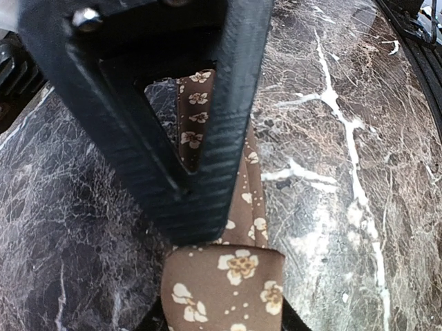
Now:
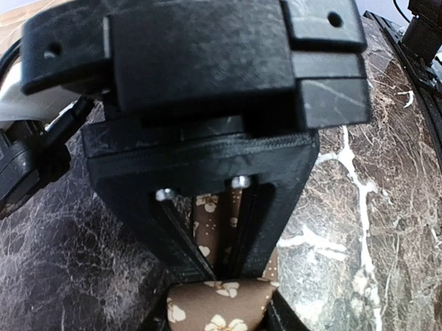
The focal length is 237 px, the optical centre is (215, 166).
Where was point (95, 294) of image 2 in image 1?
[91, 242]
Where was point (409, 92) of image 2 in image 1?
[395, 42]
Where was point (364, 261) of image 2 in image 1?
[356, 194]
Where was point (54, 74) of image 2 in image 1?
moved
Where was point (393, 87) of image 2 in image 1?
[376, 36]
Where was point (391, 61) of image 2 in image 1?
[374, 15]
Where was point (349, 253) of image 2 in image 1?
[339, 185]
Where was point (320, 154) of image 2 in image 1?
[302, 95]
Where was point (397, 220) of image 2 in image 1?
[388, 155]
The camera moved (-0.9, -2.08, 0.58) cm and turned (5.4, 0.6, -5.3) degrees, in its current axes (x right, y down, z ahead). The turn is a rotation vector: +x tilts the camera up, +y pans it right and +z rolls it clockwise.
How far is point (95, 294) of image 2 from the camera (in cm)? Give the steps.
Same point in image 1: (91, 242)
Lens distortion: too large to triangulate
Estimated depth: about 9.6 cm
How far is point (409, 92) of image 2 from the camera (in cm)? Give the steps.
Same point in image 1: (395, 42)
Lens distortion: too large to triangulate
Estimated depth: about 21.0 cm
